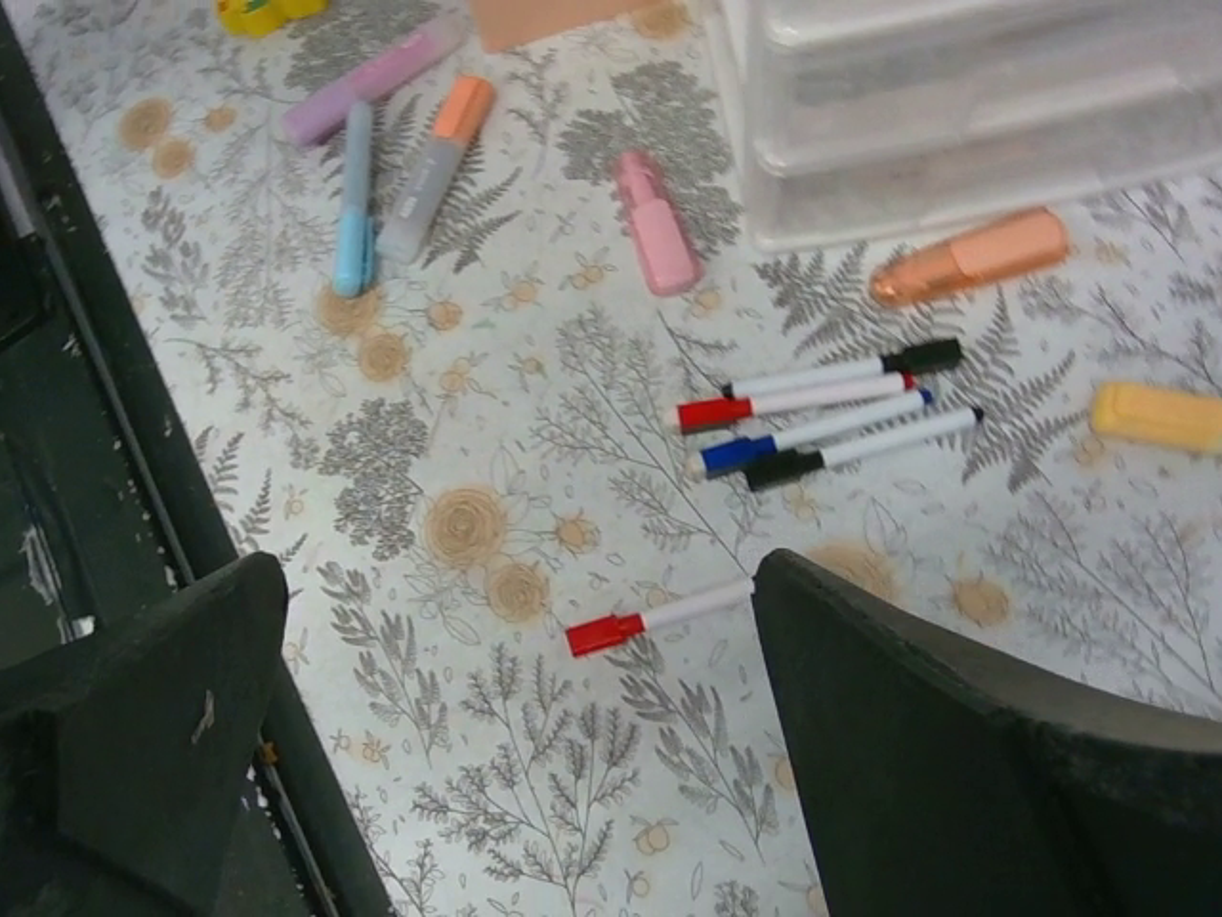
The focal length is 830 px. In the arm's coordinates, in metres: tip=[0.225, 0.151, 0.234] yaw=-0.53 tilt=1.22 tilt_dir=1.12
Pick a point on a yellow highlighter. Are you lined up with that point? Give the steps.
Yellow highlighter: at (1154, 415)
Going straight down, the gripper lands at: (644, 681)
Gap right in the image ≈ 0.213 m
Gap up in the image ≈ 0.096 m
Image right, in the arm's axes = (cos(yaw), sin(yaw)) = (cos(-0.53), sin(-0.53)) = (0.863, -0.506)
Image up, in the arm's axes = (-sin(yaw), cos(yaw)) = (0.506, 0.863)
Move = gap right * image right + gap up * image up = 0.213 * (0.863, -0.506) + 0.096 * (0.506, 0.863) = (0.232, -0.025) m
Goal = tip + move = (0.225, 0.151) + (0.232, -0.025) = (0.457, 0.126) m
Length of the move = sqrt(0.232^2 + (-0.025)^2) = 0.233 m
Lined up (within 0.02 m)? 0.233 >= 0.02, so no
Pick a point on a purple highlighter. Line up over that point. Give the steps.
Purple highlighter: at (310, 123)
Going straight down, the gripper lands at: (644, 681)
Gap right in the image ≈ -0.174 m
Gap up in the image ≈ 0.319 m
Image right, in the arm's axes = (cos(yaw), sin(yaw)) = (cos(-0.53), sin(-0.53)) = (0.863, -0.506)
Image up, in the arm's axes = (-sin(yaw), cos(yaw)) = (0.506, 0.863)
Move = gap right * image right + gap up * image up = -0.174 * (0.863, -0.506) + 0.319 * (0.506, 0.863) = (0.011, 0.363) m
Goal = tip + move = (0.225, 0.151) + (0.011, 0.363) = (0.236, 0.514) m
Length of the move = sqrt(0.011^2 + 0.363^2) = 0.363 m
Already lined up (within 0.02 m)? 0.363 >= 0.02, so no
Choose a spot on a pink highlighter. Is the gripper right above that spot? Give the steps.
Pink highlighter: at (669, 266)
Going straight down, the gripper lands at: (644, 681)
Gap right in the image ≈ 0.024 m
Gap up in the image ≈ 0.195 m
Image right, in the arm's axes = (cos(yaw), sin(yaw)) = (cos(-0.53), sin(-0.53)) = (0.863, -0.506)
Image up, in the arm's axes = (-sin(yaw), cos(yaw)) = (0.506, 0.863)
Move = gap right * image right + gap up * image up = 0.024 * (0.863, -0.506) + 0.195 * (0.506, 0.863) = (0.119, 0.156) m
Goal = tip + move = (0.225, 0.151) + (0.119, 0.156) = (0.344, 0.307) m
Length of the move = sqrt(0.119^2 + 0.156^2) = 0.196 m
Lined up (within 0.02 m)? 0.196 >= 0.02, so no
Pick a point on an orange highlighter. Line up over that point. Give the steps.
Orange highlighter: at (466, 104)
Going straight down, the gripper lands at: (644, 681)
Gap right in the image ≈ -0.079 m
Gap up in the image ≈ 0.311 m
Image right, in the arm's axes = (cos(yaw), sin(yaw)) = (cos(-0.53), sin(-0.53)) = (0.863, -0.506)
Image up, in the arm's axes = (-sin(yaw), cos(yaw)) = (0.506, 0.863)
Move = gap right * image right + gap up * image up = -0.079 * (0.863, -0.506) + 0.311 * (0.506, 0.863) = (0.089, 0.308) m
Goal = tip + move = (0.225, 0.151) + (0.089, 0.308) = (0.314, 0.459) m
Length of the move = sqrt(0.089^2 + 0.308^2) = 0.321 m
Already lined up (within 0.02 m)? 0.321 >= 0.02, so no
